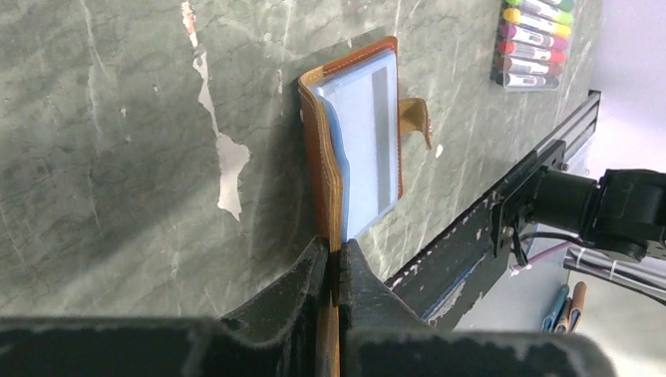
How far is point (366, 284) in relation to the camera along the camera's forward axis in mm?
100

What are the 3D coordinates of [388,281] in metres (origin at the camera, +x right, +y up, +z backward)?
(0.040, -0.066, -0.302)

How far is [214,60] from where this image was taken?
0.547 feet

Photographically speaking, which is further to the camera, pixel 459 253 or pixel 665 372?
pixel 665 372

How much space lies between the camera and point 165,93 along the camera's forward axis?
156 mm

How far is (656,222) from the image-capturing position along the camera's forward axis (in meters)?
0.370

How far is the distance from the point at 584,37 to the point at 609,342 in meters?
0.826

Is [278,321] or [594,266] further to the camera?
[594,266]

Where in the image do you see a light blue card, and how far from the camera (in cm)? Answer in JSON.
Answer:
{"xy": [368, 143], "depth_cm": 22.0}

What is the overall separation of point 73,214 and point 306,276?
87 millimetres

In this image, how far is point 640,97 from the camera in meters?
0.614

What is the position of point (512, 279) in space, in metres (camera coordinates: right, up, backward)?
(0.227, -0.115, -0.528)

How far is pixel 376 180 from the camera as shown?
23.4 centimetres

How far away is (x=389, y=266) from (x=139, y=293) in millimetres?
176

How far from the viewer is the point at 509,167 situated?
0.431 metres

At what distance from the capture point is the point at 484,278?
43.9 centimetres

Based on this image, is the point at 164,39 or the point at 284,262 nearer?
the point at 164,39

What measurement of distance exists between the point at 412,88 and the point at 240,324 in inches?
8.67
